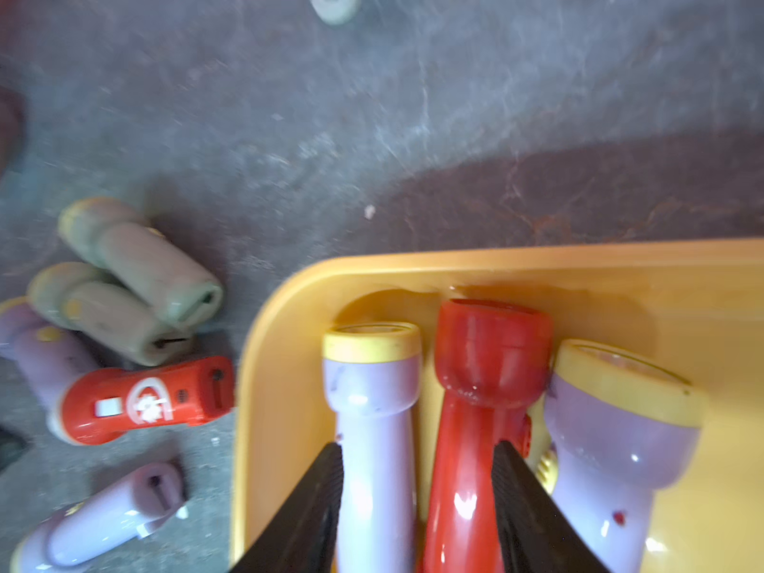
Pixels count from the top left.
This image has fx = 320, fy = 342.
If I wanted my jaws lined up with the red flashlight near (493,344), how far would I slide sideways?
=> Right by 0.028 metres
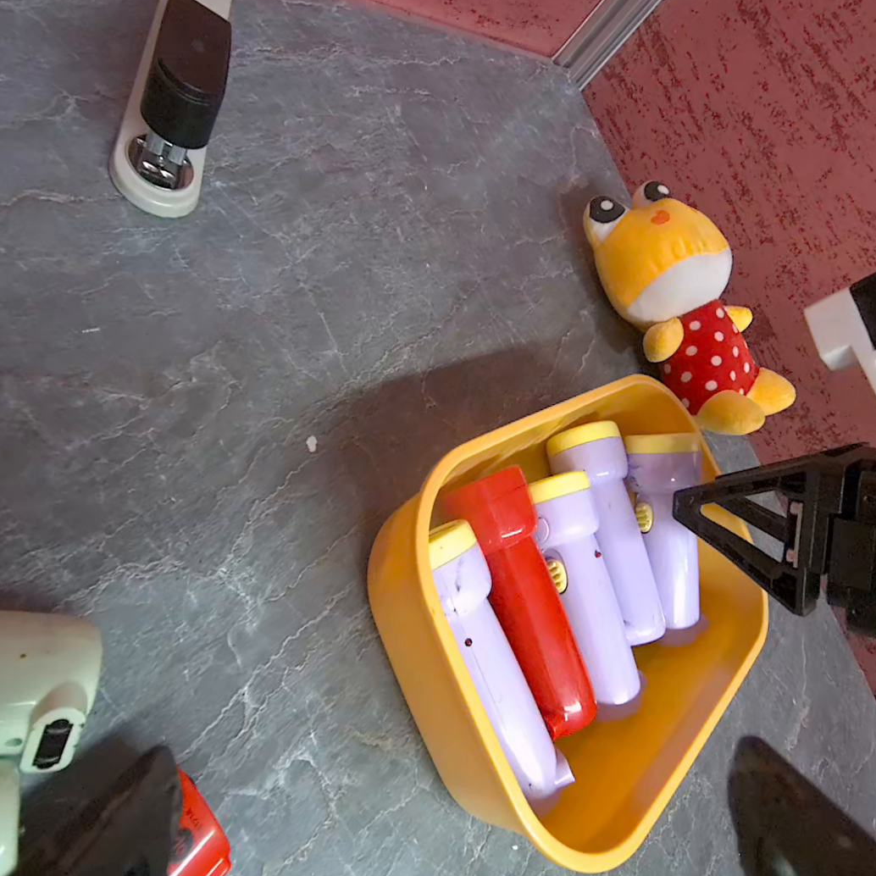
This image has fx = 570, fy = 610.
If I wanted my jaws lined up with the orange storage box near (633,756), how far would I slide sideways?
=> Right by 0.085 metres
